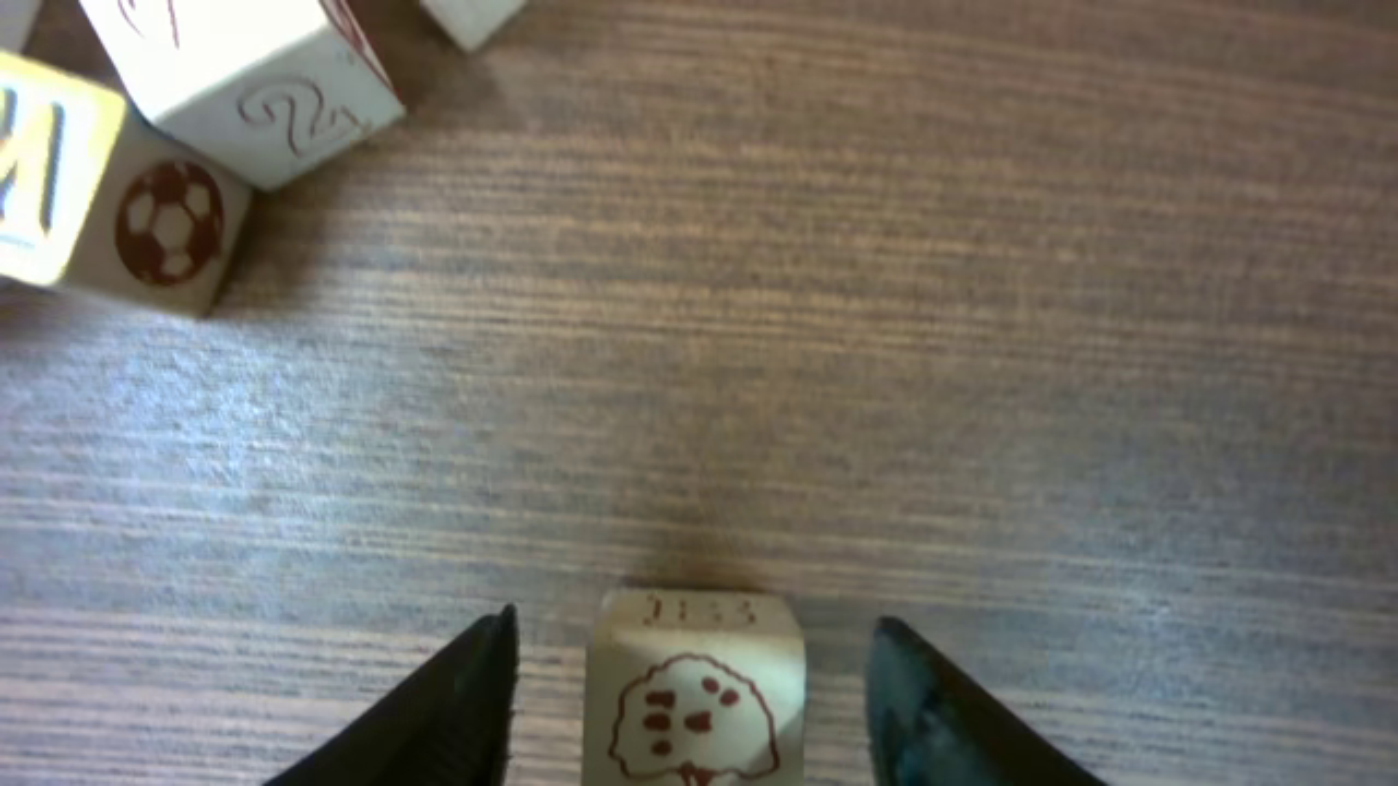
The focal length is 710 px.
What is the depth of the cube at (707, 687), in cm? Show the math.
Actual span: about 3.0 cm
Opposite edges: (586, 687), (804, 687)
Apparent span = 804 - 586 = 218 px
Depth = focal length * actual span / apparent span = 710 * 3.0 / 218 = 9.8 cm
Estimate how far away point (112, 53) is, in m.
0.106
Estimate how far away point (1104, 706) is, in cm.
12.9
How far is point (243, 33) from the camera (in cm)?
10.7
